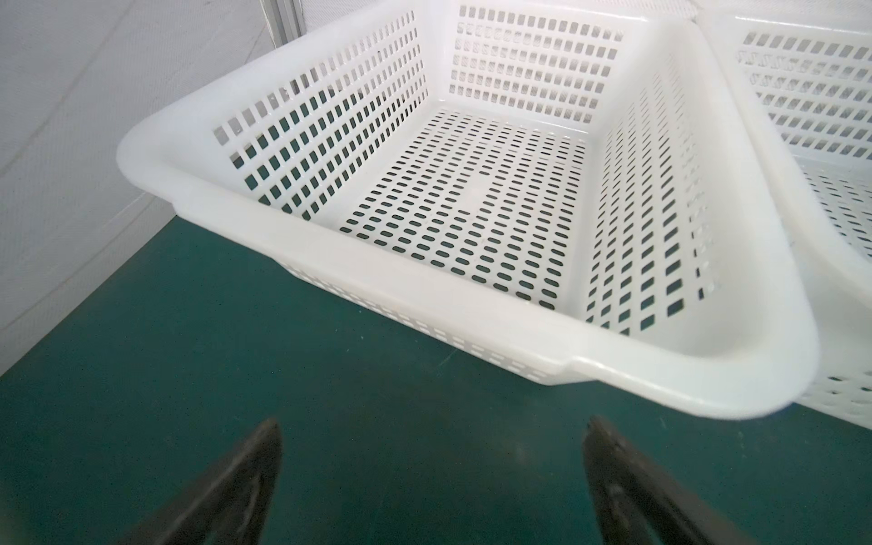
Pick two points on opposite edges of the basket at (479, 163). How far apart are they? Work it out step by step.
Real size ≈ 25.8 cm
Edges: (158, 113), (784, 235)
Size in pixels = √((784 - 158)² + (235 - 113)²) = 638 px
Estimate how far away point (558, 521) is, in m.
0.139
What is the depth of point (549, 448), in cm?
15.6
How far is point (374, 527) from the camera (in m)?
0.136
